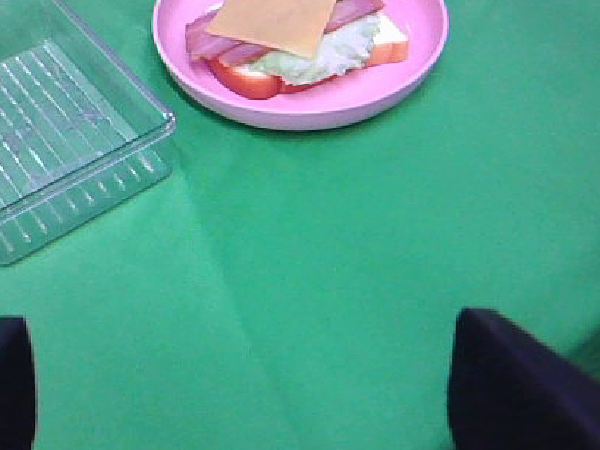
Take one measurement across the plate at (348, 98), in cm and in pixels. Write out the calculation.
True span ≈ 20.8 cm
Opposite edges: (153, 29), (448, 29)
Span in pixels = 448 - 153 = 295 px
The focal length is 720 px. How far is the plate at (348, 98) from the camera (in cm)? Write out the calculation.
Distance from the camera = focal length * true span / span in pixels = 720 * 20.8 / 295 = 50.8 cm
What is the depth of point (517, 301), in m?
0.402
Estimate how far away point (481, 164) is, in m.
0.464
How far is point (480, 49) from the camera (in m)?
0.536
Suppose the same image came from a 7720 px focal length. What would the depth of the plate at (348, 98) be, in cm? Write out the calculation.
Distance from the camera = focal length * true span / span in pixels = 7720 * 20.8 / 295 = 544.3 cm
